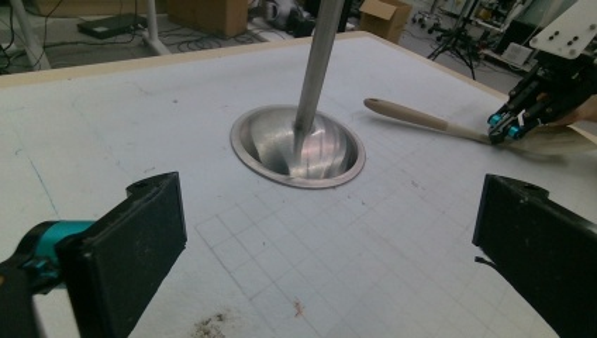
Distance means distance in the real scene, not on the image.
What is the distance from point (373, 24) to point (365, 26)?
0.085 metres

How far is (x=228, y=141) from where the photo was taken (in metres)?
0.319

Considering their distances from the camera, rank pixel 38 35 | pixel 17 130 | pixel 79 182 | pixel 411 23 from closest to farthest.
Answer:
pixel 79 182 < pixel 17 130 < pixel 38 35 < pixel 411 23

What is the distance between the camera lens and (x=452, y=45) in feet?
9.521

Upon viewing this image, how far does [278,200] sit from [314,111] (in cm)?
10.4

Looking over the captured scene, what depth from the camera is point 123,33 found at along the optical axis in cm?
189.3

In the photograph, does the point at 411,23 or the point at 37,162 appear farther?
the point at 411,23

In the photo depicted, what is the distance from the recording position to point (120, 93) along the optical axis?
34.8 cm

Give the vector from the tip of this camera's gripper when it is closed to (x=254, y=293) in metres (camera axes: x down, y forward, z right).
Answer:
(0.075, 0.089, -0.039)

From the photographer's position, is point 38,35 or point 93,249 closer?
point 93,249

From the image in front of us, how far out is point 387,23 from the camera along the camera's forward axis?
2.522m

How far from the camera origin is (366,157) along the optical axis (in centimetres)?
34.5

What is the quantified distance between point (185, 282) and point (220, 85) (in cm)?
28.1

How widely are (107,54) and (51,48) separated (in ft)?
0.864

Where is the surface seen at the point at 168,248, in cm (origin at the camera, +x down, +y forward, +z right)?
(2.1, 7.9, -3.4)

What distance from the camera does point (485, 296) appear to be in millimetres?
234

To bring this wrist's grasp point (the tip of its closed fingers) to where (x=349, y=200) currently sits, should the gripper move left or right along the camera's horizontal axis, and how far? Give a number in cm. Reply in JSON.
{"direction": "right", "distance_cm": 3.8}

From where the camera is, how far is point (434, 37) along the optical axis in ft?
10.799

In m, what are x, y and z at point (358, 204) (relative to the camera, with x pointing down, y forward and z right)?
(0.033, 0.284, 0.055)

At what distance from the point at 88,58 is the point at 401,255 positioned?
1933mm

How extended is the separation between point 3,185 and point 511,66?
376.0cm

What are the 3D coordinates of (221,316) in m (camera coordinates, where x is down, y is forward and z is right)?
(0.091, 0.187, -0.047)

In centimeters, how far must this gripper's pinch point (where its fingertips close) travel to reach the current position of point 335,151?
22.5

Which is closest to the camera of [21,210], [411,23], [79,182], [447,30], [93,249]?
[93,249]

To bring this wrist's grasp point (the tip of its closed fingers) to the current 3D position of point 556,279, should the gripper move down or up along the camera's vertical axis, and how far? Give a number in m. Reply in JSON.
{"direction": "down", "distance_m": 0.017}

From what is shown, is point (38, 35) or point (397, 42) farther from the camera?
point (397, 42)

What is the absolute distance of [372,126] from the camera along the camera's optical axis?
40.0cm
